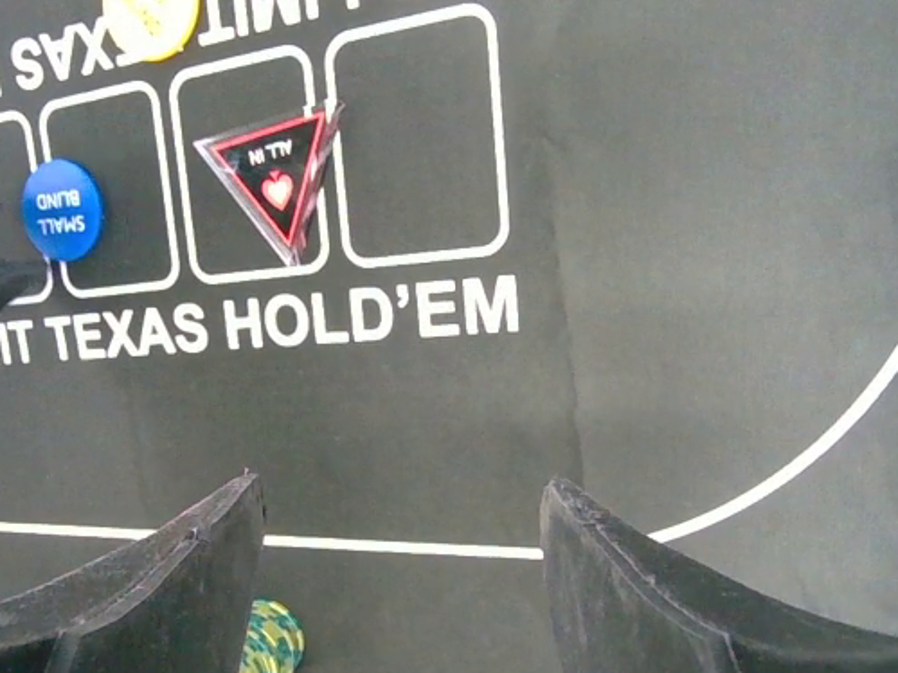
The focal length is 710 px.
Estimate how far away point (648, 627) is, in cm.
8.3
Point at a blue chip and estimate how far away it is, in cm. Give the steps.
Position in the image: (63, 206)
Edge pixels: (62, 161), (62, 261)
Apparent size = 261 - 161 = 100 px
True size ~ 4.9 cm
Distance from the camera = focal length * true size / apparent size = 710 * 4.9 / 100 = 34.8 cm
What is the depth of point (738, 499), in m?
0.27
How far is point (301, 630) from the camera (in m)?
0.34
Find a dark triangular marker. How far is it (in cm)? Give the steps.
Position in the image: (270, 161)
Edge pixels: (267, 122), (304, 250)
Apparent size = sqrt((304 - 267)**2 + (250 - 122)**2) = 133 px
True size ~ 5.6 cm
Distance from the camera = focal length * true size / apparent size = 710 * 5.6 / 133 = 29.9 cm
